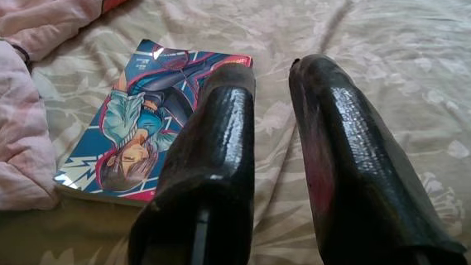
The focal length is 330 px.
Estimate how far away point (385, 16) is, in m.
0.528
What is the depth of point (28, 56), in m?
0.406
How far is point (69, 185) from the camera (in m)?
0.287
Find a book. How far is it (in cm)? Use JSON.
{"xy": [115, 161], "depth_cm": 31.1}
